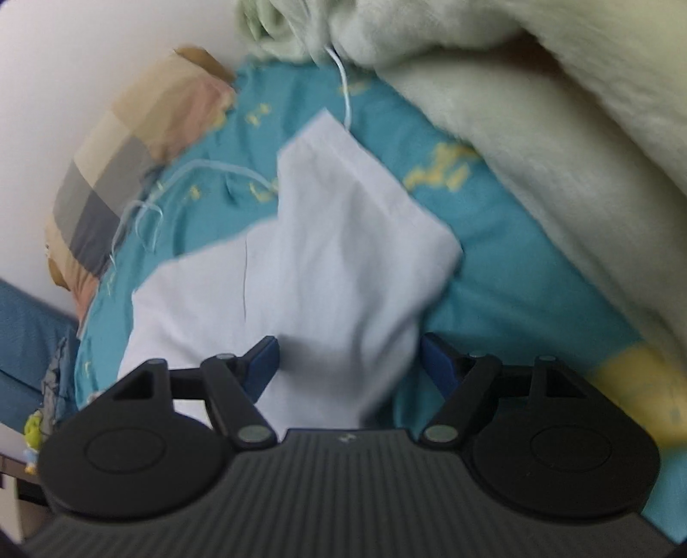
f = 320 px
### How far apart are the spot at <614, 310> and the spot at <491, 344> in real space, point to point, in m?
Somewhere around 0.061 m.

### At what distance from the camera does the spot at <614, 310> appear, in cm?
Around 10.2 cm.

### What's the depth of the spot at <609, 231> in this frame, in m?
The depth is 0.076 m.

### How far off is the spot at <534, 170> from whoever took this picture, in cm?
9.9 cm or so.

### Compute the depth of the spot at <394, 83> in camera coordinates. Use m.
0.195 m, roughly.

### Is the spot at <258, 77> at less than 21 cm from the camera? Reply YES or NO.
NO

